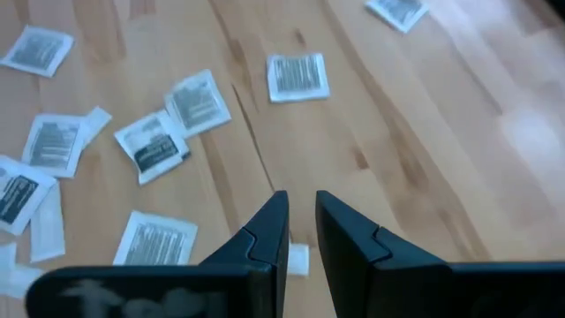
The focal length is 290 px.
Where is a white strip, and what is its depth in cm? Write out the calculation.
Pixel: (48, 229)
Opposite edges: (47, 194), (47, 258)
Apparent span = 258 − 194 = 64 px
Physical span ≈ 5.2 cm
Depth = focal length × physical span ÷ apparent span = 290 × 5.2 ÷ 64 = 23.6 cm
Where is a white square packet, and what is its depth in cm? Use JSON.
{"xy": [38, 52], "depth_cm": 28.7}
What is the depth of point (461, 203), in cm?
24.3
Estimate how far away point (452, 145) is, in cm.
26.0
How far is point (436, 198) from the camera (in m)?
0.244
